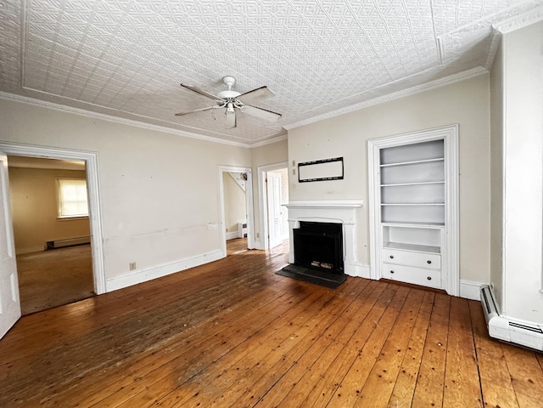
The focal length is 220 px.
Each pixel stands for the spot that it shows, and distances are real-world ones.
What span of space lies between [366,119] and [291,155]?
1.45m

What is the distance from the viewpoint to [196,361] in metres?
1.90

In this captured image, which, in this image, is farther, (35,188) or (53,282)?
(35,188)

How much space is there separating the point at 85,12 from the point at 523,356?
14.1 ft

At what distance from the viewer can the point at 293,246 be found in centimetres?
432

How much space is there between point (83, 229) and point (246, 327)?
794 centimetres

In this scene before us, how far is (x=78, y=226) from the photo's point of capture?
24.2ft

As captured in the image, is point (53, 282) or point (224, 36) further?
point (53, 282)

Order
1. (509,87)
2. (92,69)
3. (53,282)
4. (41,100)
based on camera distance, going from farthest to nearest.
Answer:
(53,282), (41,100), (92,69), (509,87)

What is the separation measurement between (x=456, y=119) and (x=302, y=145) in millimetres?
2227

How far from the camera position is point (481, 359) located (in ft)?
5.88

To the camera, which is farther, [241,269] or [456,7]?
[241,269]

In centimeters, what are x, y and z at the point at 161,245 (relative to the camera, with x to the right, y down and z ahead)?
(-203, 76, 412)

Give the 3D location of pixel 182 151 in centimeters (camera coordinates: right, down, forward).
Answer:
(-177, -104, 446)

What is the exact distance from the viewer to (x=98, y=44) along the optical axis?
197 cm

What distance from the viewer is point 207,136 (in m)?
4.81

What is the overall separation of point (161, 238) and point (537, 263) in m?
4.80

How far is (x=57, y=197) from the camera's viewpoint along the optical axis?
23.0ft

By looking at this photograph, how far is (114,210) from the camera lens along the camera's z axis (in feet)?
11.7

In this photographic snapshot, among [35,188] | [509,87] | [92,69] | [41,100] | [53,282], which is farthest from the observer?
[35,188]

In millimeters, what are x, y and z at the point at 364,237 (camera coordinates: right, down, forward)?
(1491, 538, 3584)

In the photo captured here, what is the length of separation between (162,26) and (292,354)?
2916 mm

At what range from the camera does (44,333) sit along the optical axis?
7.86ft
